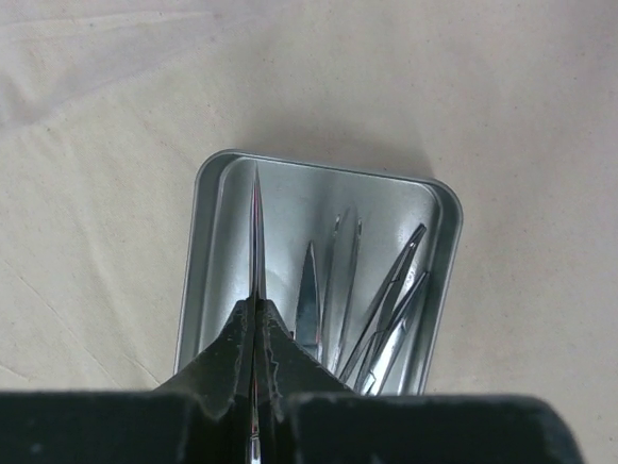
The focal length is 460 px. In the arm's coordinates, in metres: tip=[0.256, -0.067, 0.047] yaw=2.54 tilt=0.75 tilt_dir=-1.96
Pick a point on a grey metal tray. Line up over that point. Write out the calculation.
Grey metal tray: at (311, 192)
Spot straight below the gripper: (272, 286)
Offset right in the image ≈ 0.015 m
Offset up in the image ≈ 0.037 m
Image right, in the arm's axes = (cos(yaw), sin(yaw)) = (cos(2.54), sin(2.54)) = (-0.824, 0.566)
Image up, in the arm's axes = (-sin(yaw), cos(yaw)) = (-0.566, -0.824)
Move = offset right × image right + offset up × image up = 0.015 × (-0.824, 0.566) + 0.037 × (-0.566, -0.824) = (-0.033, -0.022) m
New position = tip + move = (0.256, -0.067) + (-0.033, -0.022) = (0.223, -0.089) m
Length of the move = √((-0.033)² + (-0.022)²) = 0.040 m
Lined up before moving (within 0.02 m)? 0.040 ≥ 0.02, so no
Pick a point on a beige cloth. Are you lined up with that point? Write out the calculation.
Beige cloth: at (22, 119)
Spot straight below the gripper: (272, 286)
Offset right in the image ≈ -0.107 m
Offset up in the image ≈ 0.067 m
Image right, in the arm's axes = (cos(yaw), sin(yaw)) = (cos(2.54), sin(2.54)) = (-0.824, 0.566)
Image up, in the arm's axes = (-sin(yaw), cos(yaw)) = (-0.566, -0.824)
Move = offset right × image right + offset up × image up = -0.107 × (-0.824, 0.566) + 0.067 × (-0.566, -0.824) = (0.050, -0.116) m
New position = tip + move = (0.256, -0.067) + (0.050, -0.116) = (0.306, -0.183) m
Length of the move = √(0.050² + (-0.116)²) = 0.126 m
Lined up (within 0.02 m)? 0.126 ≥ 0.02, so no
